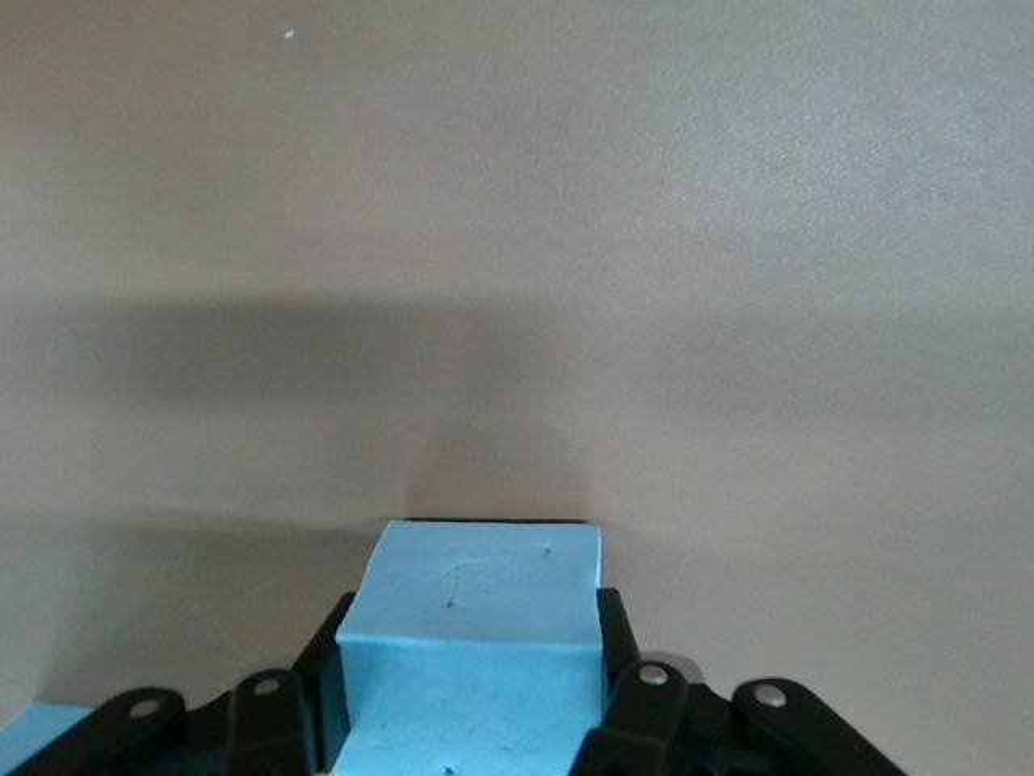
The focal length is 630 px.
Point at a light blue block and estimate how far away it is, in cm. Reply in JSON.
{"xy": [472, 642], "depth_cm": 12.3}
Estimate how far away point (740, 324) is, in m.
0.172
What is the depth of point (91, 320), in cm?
18.2
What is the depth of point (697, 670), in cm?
19.5
